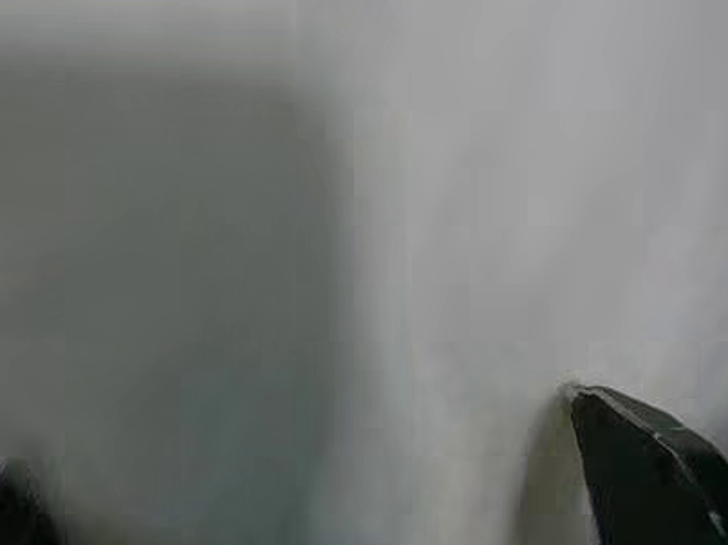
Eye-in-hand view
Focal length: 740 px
[INFO] viewer distance to the point at (548,370): 10.9 centimetres.
[INFO] viewer distance to the point at (553,327): 11.1 centimetres.
[INFO] viewer distance to the point at (595,314): 11.8 centimetres.
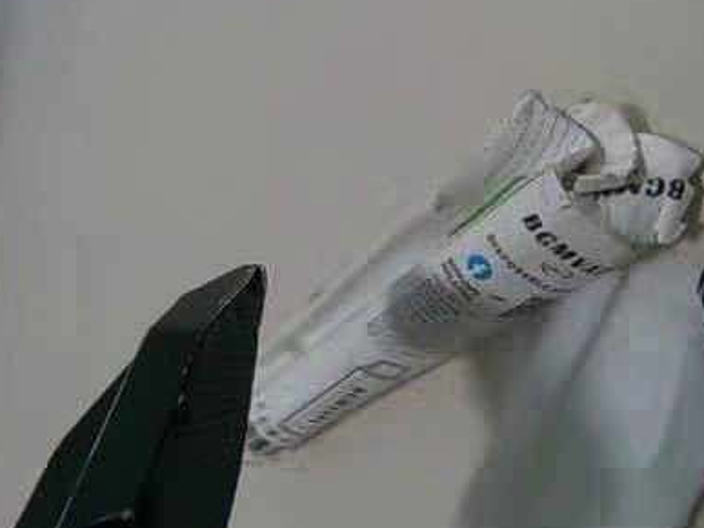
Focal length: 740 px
[INFO] viewer distance to the point at (639,173): 10.0 centimetres.
[INFO] viewer distance to the point at (701,448): 10.2 centimetres.
[INFO] viewer distance to the point at (510,479): 12.7 centimetres.
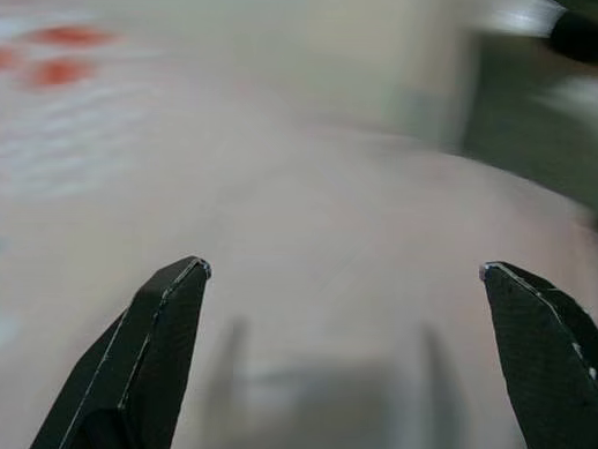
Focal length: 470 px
[INFO] viewer distance to the point at (595,384): 7.2 centimetres.
[INFO] viewer distance to the point at (102,428): 7.0 centimetres.
[INFO] viewer distance to the point at (113,409): 6.9 centimetres.
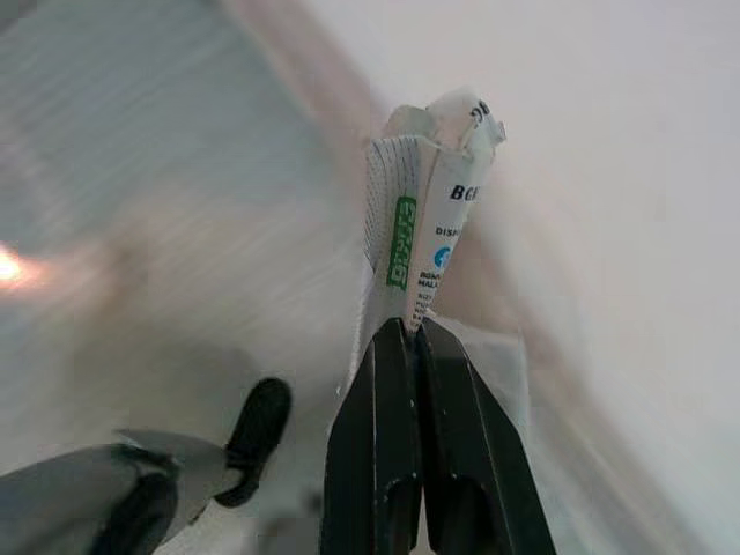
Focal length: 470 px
[INFO] viewer distance to the point at (35,220): 86.3 centimetres.
[INFO] viewer distance to the point at (480,158): 8.0 centimetres.
[INFO] viewer distance to the point at (43,161): 87.8 centimetres.
